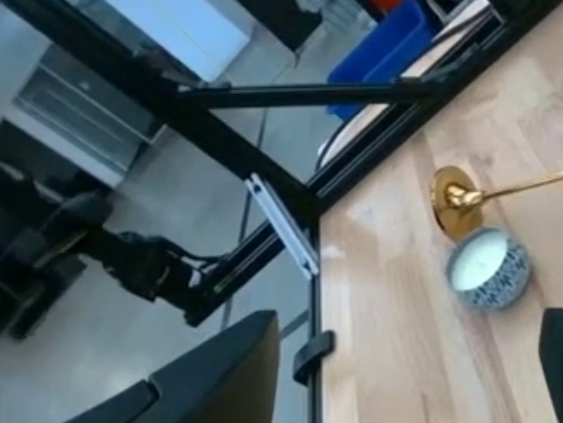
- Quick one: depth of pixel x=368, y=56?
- Roughly 7.9 ft.
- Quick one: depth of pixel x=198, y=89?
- Roughly 2.2 ft.
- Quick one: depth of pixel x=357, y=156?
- Roughly 2.4 ft.
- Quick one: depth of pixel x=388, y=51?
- Roughly 7.7 ft.
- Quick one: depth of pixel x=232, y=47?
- Roughly 16.8 ft.
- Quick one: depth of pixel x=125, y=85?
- Roughly 2.2 ft.
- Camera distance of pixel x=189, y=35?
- Roughly 16.8 ft.
